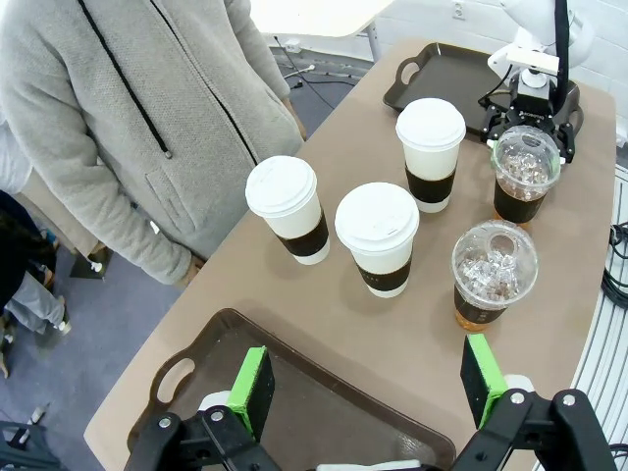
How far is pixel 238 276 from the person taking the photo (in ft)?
1.88

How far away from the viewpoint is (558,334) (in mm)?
394

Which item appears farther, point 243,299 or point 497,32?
point 497,32

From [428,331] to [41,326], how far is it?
2.40 meters

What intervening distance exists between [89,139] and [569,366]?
76.7 centimetres

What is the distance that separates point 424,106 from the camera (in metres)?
0.43

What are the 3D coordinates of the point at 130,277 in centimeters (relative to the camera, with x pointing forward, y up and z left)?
(186.2, -20.9, 106.1)

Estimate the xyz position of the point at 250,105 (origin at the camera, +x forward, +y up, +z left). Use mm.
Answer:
(593, 240, 112)

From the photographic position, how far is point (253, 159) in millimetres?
642

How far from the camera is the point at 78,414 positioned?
1.48 metres

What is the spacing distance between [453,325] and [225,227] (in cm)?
45.3

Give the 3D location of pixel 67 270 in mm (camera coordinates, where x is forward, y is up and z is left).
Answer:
(2055, -205, 1714)

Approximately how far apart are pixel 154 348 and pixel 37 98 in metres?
0.43

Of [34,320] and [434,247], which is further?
[34,320]

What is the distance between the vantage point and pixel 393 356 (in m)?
0.45

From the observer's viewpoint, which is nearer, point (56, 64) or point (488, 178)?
point (56, 64)

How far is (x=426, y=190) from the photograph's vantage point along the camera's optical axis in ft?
1.61

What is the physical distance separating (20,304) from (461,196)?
7.682 ft

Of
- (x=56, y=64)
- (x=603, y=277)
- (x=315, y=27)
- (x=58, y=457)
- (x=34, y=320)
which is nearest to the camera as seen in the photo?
(x=56, y=64)

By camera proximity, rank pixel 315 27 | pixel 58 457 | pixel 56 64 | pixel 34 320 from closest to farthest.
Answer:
pixel 56 64, pixel 315 27, pixel 58 457, pixel 34 320

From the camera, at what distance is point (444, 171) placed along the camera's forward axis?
1.479 ft

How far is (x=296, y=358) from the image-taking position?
46.1cm

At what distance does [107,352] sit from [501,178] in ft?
6.46
